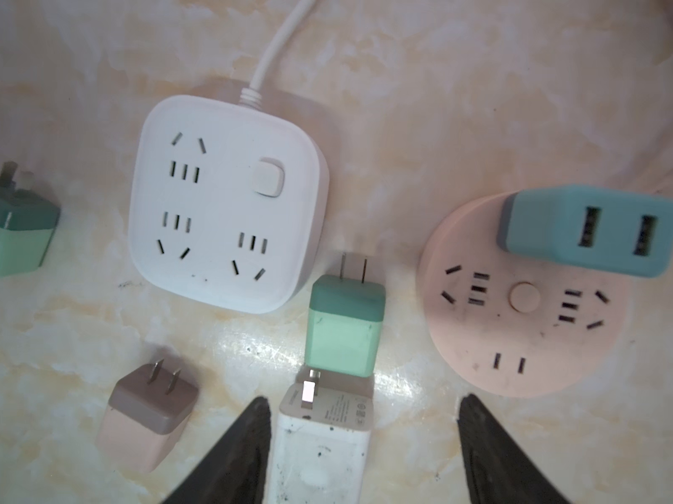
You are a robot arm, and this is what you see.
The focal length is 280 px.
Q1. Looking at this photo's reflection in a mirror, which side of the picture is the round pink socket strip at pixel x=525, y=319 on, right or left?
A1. left

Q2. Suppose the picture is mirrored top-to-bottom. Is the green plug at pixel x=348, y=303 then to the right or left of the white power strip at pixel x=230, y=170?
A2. right

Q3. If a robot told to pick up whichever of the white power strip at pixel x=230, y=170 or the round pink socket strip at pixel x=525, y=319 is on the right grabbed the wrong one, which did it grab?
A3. the white power strip

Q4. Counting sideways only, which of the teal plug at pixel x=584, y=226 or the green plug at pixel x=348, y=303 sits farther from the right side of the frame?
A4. the green plug

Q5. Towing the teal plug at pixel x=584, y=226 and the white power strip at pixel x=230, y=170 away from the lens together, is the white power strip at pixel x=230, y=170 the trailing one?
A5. no

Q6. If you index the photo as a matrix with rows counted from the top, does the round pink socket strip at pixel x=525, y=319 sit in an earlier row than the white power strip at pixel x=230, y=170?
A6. no

